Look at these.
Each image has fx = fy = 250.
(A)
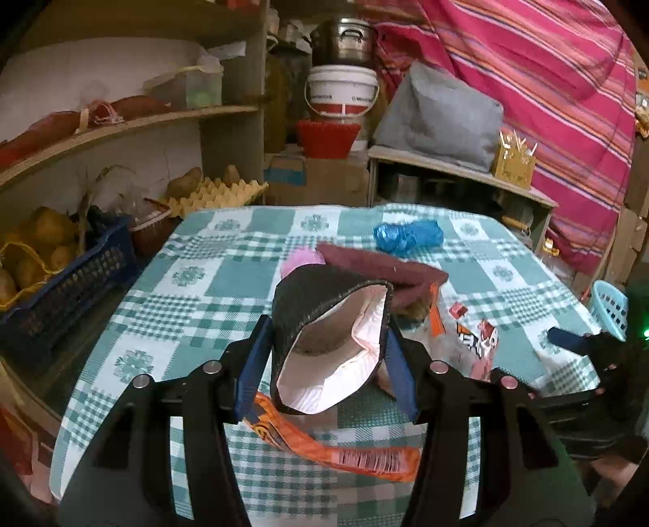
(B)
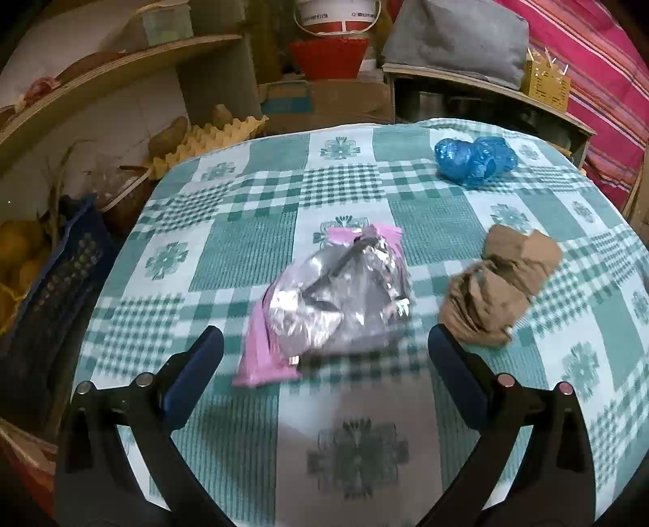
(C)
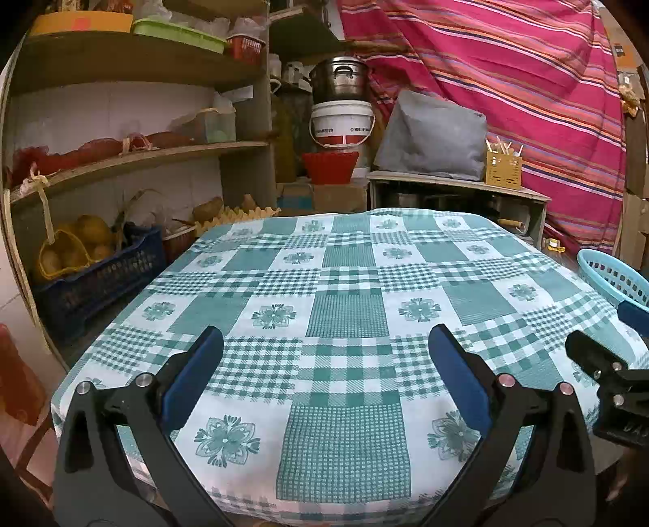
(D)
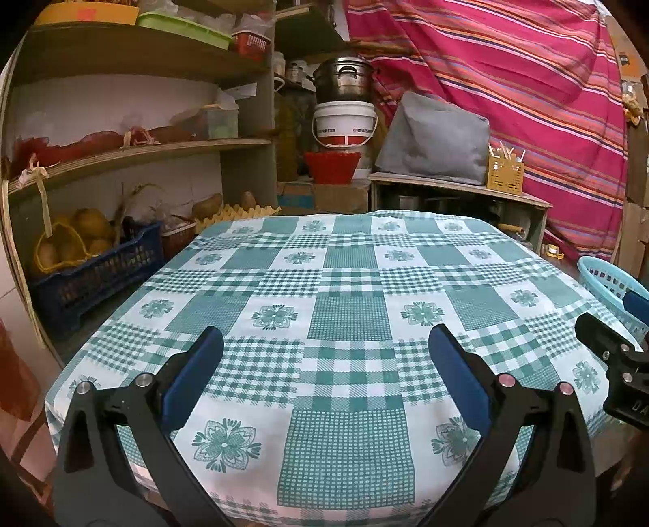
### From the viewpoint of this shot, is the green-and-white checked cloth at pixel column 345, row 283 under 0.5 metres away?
yes

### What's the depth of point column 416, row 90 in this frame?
0.982 metres

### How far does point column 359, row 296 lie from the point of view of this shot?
0.294 metres

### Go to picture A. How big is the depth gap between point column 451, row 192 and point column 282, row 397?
0.921 metres

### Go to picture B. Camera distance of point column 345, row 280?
0.126 metres

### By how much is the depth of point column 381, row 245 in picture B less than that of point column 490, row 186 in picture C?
0.602 metres

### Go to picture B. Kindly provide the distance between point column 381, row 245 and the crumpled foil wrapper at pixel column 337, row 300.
0.040 metres

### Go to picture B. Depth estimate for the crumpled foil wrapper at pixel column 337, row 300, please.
0.121 metres

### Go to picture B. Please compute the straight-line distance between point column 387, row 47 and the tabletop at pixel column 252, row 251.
0.913 metres

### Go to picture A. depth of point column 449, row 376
0.068 metres

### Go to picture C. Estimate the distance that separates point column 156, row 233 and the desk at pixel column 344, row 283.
0.442 metres

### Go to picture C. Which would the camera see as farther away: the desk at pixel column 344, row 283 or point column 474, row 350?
the desk at pixel column 344, row 283

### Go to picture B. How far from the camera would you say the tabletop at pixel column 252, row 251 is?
0.188 metres

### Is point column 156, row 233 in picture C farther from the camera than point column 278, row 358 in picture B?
yes

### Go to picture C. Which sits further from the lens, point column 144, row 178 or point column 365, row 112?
point column 365, row 112

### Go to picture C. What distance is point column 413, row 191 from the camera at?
1.019 metres

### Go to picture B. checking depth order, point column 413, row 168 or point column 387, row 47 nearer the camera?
point column 413, row 168

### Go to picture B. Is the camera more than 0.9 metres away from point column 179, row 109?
no

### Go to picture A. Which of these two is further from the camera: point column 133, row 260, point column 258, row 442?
point column 133, row 260

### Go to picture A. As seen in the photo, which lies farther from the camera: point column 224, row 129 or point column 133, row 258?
point column 224, row 129

